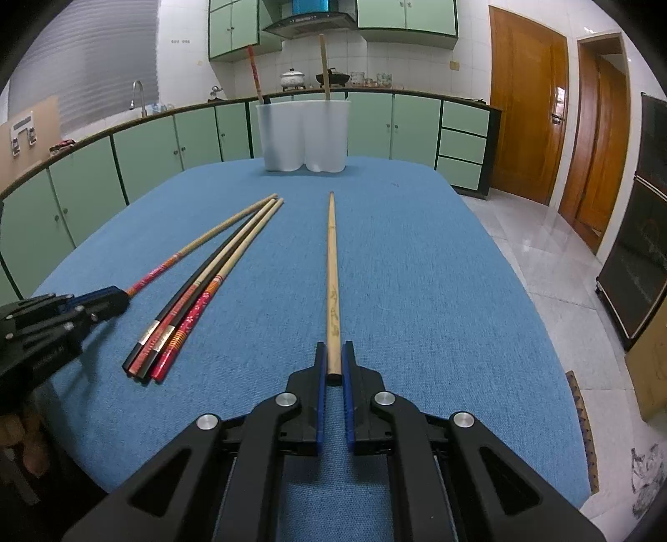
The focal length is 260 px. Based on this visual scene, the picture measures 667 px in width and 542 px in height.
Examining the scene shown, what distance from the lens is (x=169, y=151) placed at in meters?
1.254

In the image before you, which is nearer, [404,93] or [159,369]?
[159,369]

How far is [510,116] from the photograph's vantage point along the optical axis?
1574 mm

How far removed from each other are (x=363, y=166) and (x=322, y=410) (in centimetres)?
42.1

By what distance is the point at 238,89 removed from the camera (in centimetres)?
216.6

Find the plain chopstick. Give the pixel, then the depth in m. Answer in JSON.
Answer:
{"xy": [332, 274], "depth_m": 0.171}

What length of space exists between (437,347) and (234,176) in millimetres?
418

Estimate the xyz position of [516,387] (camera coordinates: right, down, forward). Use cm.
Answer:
(9.8, 5.6, 10.4)

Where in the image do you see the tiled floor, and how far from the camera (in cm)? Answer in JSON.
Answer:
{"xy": [537, 233], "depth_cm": 135.9}

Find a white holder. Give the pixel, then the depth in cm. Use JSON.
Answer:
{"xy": [298, 136], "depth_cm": 36.2}

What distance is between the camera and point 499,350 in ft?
0.406

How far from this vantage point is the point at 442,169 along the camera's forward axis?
1.729 m

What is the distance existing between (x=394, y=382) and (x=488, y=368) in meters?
0.055

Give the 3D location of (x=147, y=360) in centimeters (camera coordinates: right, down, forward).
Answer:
(-10.6, 4.3, 11.2)

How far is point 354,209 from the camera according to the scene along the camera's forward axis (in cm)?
26.5

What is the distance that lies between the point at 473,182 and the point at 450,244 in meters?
1.950

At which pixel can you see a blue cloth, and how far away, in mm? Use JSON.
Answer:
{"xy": [416, 271], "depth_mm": 182}

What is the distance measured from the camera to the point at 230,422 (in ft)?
0.225

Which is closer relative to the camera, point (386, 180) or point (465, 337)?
point (465, 337)

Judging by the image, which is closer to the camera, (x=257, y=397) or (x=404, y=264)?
(x=257, y=397)

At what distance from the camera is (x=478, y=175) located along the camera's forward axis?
164.8cm
